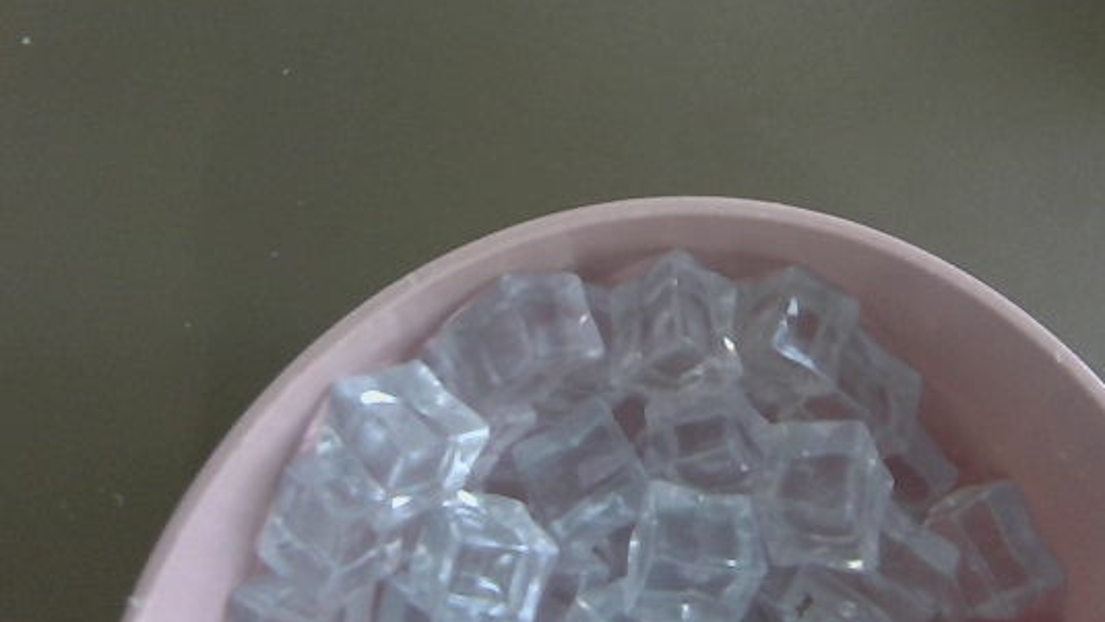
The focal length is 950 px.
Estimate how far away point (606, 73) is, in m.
0.289
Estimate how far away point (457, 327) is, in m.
0.195
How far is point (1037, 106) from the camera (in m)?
0.296
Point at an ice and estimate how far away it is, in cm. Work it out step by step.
Location: (695, 554)
Edge pixels: (633, 543), (765, 569)
Apparent span = √((765 − 633)² + (569 − 543)²) = 135 px
Real span ≈ 2.9 cm
Depth = focal length × real span ÷ apparent span = 950 × 2.9 ÷ 135 = 20.4 cm
